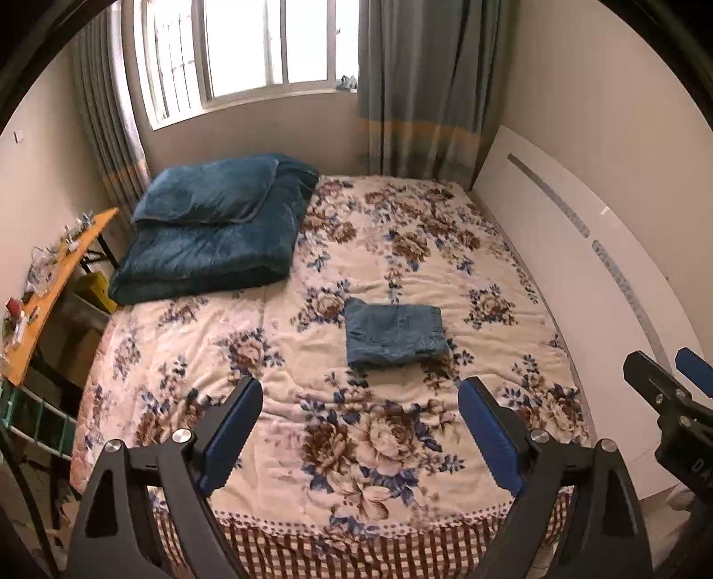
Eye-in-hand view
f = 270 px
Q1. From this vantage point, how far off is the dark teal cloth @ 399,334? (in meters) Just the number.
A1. 0.804

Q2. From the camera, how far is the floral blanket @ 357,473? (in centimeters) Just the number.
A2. 58.9

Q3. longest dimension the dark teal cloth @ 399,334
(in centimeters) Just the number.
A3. 29.5

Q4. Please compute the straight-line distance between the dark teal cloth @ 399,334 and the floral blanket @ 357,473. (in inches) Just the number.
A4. 16.4

